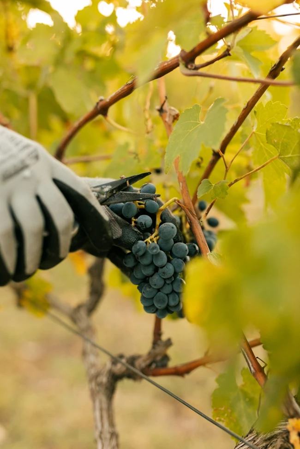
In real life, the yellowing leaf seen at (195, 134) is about 0.09 m long.
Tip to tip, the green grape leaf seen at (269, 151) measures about 0.11 m.
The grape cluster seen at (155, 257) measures 0.07 m across.
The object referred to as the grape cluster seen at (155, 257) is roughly 0.13 m long.
